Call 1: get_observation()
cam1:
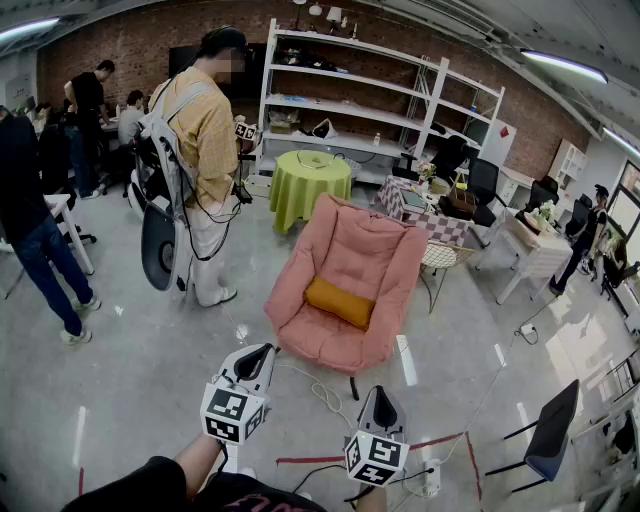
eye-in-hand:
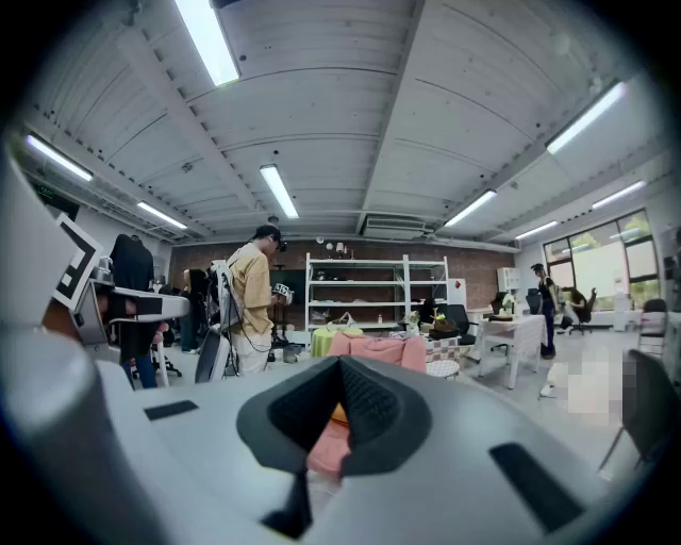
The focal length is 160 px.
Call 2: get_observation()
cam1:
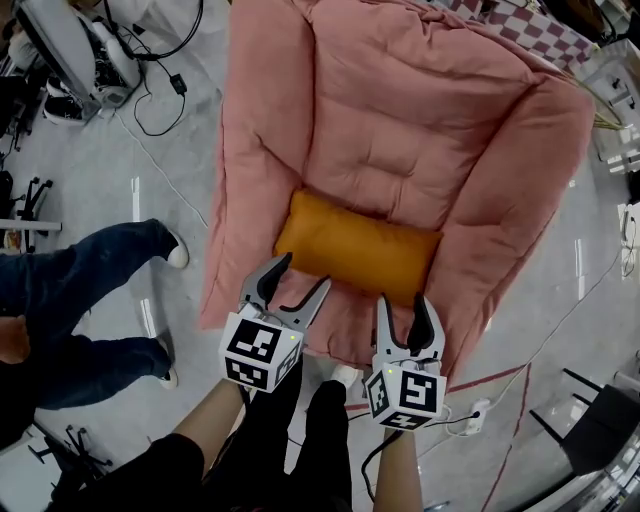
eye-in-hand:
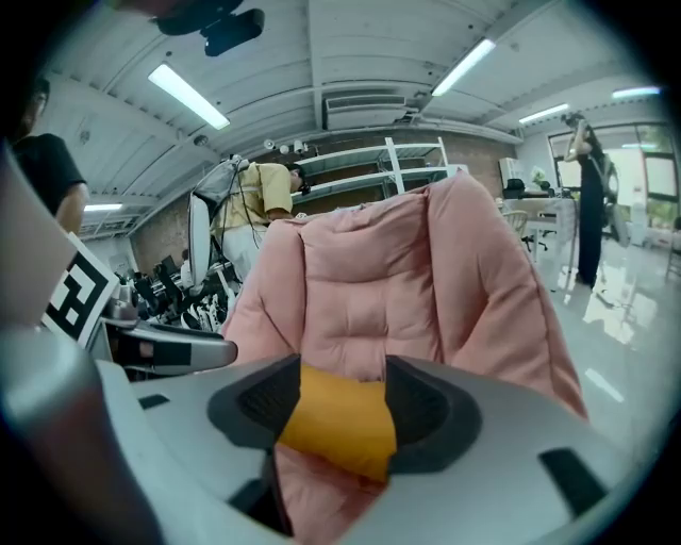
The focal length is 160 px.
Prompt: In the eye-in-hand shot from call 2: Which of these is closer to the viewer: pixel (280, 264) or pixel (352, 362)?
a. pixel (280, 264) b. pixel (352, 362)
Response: b. pixel (352, 362)

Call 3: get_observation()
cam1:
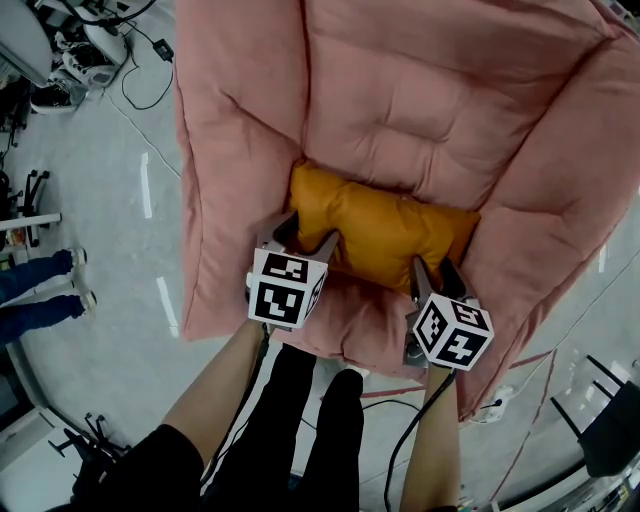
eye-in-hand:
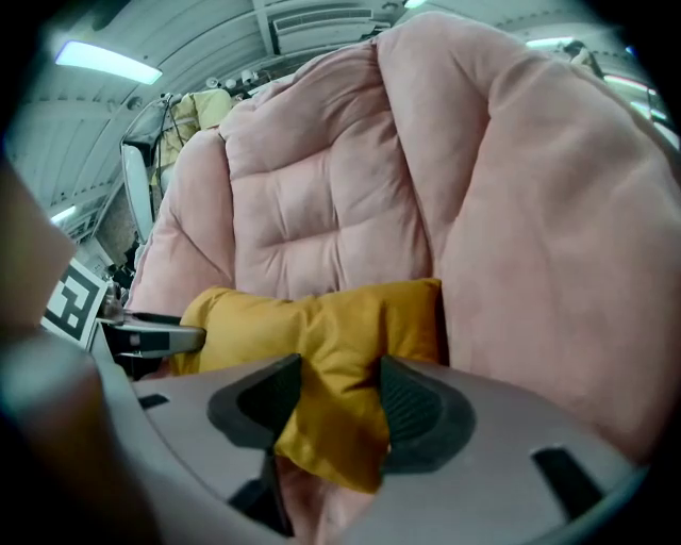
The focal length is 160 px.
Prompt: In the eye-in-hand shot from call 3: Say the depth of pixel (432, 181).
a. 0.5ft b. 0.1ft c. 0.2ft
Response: a. 0.5ft

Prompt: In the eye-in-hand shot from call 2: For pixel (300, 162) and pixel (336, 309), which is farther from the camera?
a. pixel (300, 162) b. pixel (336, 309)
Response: a. pixel (300, 162)

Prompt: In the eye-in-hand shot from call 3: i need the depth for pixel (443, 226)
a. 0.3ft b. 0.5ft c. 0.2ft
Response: b. 0.5ft

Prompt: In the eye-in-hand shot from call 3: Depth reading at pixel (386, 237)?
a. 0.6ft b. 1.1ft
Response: a. 0.6ft

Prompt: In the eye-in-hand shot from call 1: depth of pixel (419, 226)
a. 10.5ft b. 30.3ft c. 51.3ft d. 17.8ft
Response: a. 10.5ft

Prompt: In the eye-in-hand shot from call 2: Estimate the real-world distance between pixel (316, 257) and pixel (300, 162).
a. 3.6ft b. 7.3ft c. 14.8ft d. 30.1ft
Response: b. 7.3ft

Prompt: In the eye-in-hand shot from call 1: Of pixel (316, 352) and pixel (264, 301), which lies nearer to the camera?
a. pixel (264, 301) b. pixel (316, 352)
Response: a. pixel (264, 301)

